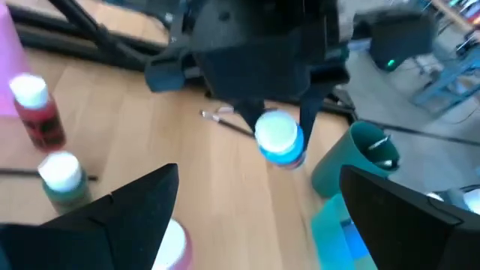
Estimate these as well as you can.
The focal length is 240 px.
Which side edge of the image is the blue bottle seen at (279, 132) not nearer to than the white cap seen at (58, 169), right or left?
left
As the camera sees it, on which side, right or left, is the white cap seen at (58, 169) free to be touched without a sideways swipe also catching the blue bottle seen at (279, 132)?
left
